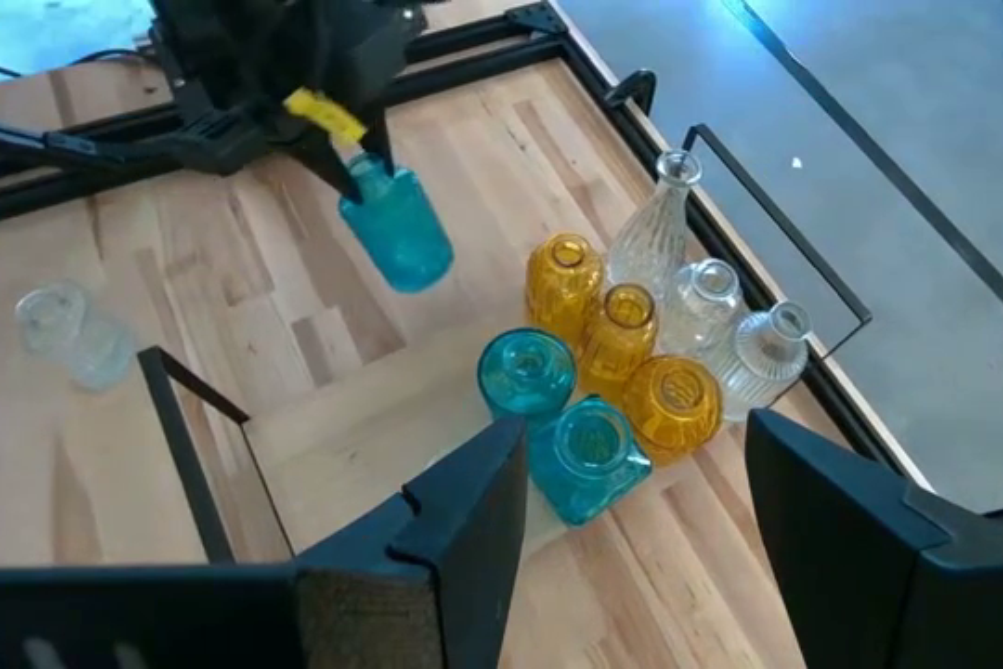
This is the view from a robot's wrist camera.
<question>If this photo were rotated 90 degrees counterclockwise, would the teal-blue vase @ x=394, y=223 be above or below the amber-yellow vase @ x=671, y=402?
A. above B. below</question>
<answer>B</answer>
<question>Suppose the photo fades out column by column, beginning on the right. Is the amber-yellow vase @ x=671, y=402 gone before the middle of the picture?
A. no B. yes</question>
<answer>B</answer>
<question>After turning the image a quarter turn clockwise, would the amber vase @ x=613, y=350 sit below or above the teal-blue vase @ x=394, y=223?
A. above B. below</question>
<answer>B</answer>
